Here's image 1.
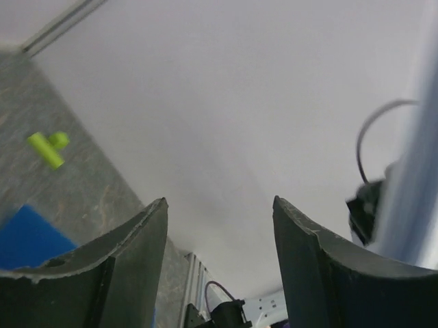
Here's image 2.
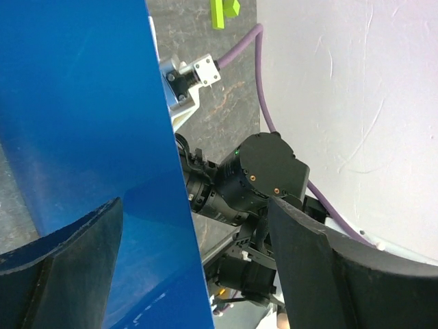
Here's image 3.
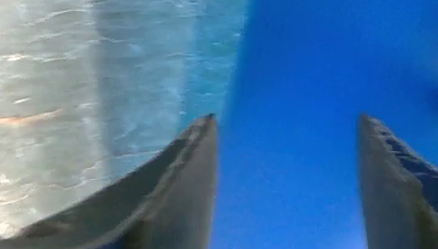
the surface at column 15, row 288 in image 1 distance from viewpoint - 1.7 inches.
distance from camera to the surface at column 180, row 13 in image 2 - 18.9 inches.
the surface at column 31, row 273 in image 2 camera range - 2.5 inches.
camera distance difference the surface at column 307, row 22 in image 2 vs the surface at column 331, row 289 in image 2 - 25.1 inches.
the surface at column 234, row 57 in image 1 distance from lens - 30.0 inches.
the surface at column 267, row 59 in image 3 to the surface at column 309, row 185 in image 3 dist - 3.6 inches.
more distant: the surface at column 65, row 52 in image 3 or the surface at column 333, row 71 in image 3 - The surface at column 333, row 71 in image 3.
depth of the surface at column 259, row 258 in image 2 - 12.1 inches.
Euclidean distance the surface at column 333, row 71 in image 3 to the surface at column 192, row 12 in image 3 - 3.3 inches.
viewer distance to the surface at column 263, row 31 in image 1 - 29.2 inches.
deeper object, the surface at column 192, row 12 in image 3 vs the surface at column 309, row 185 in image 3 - The surface at column 309, row 185 in image 3.
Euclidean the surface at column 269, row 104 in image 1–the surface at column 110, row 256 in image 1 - 30.1 inches.
